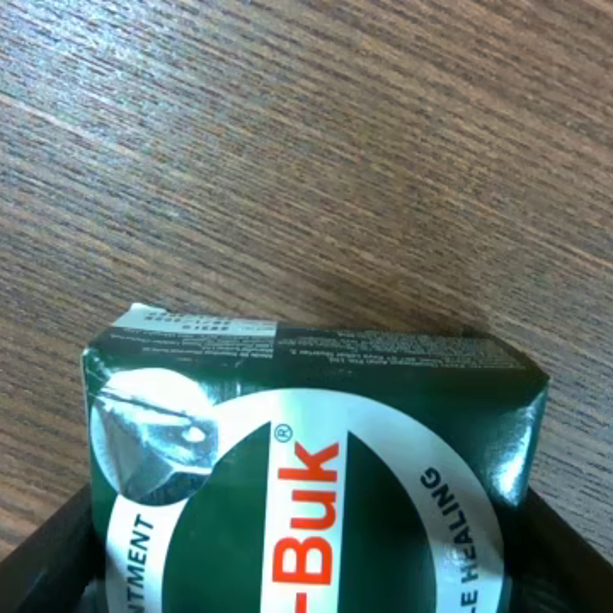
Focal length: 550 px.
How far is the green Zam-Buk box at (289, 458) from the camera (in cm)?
6.9
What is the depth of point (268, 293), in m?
0.094
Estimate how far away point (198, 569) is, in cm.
7.1
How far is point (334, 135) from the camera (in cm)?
9.0
